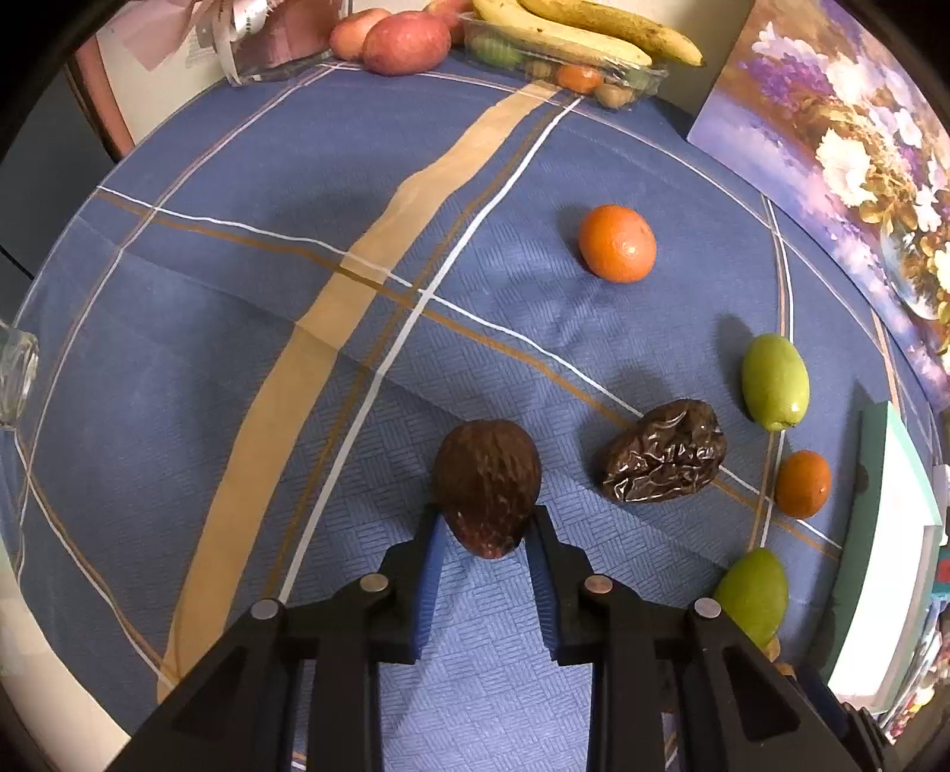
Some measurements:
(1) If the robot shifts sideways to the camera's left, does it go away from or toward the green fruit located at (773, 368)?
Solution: Away from
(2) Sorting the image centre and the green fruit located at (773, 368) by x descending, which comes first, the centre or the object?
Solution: The object
